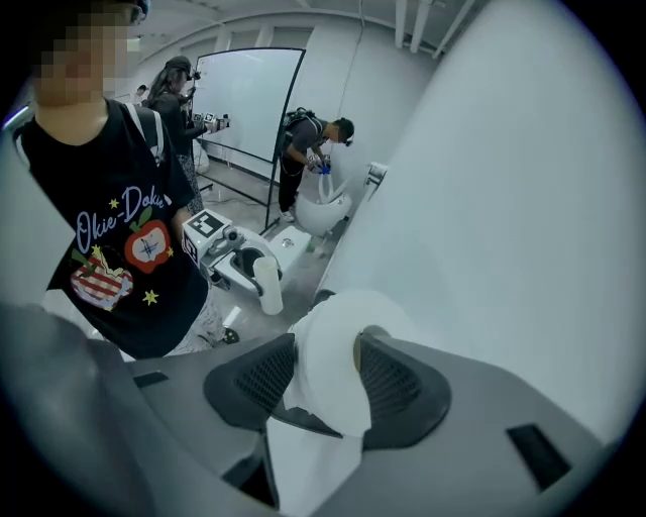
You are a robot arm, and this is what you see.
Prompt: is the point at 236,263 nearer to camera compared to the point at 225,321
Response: Yep

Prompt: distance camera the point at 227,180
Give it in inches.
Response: Approximately 88.3 inches

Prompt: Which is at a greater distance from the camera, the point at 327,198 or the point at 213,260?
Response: The point at 327,198

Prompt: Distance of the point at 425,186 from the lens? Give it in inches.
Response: Approximately 10.3 inches

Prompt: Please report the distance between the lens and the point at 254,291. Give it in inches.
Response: Approximately 9.1 inches

